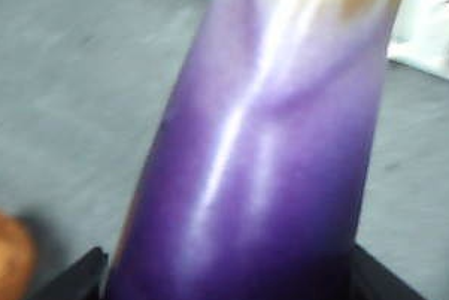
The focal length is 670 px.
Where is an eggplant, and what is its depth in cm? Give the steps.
Position in the image: (224, 294)
Edge pixels: (168, 100), (372, 138)
Size in pixels = sqrt((372 - 168)^2 + (138 - 100)^2) = 208 px
Physical size ≈ 2.9 cm
Depth = focal length * physical size / size in pixels = 670 * 2.9 / 208 = 9.3 cm
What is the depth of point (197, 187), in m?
0.09
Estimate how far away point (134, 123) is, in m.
0.42
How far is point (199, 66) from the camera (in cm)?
9.3
